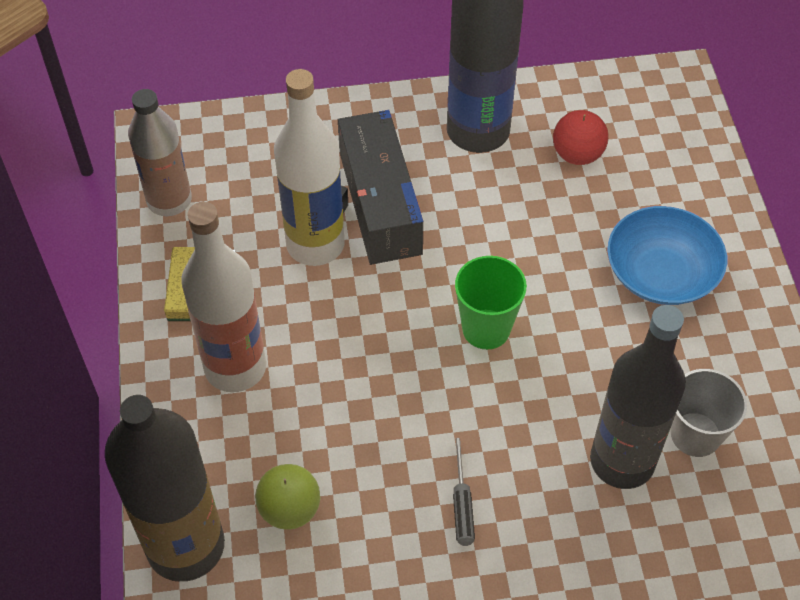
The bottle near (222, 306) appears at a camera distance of 1.37 m.
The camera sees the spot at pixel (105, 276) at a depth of 2.58 m.
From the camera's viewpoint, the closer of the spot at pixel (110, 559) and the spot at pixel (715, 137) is the spot at pixel (715, 137).
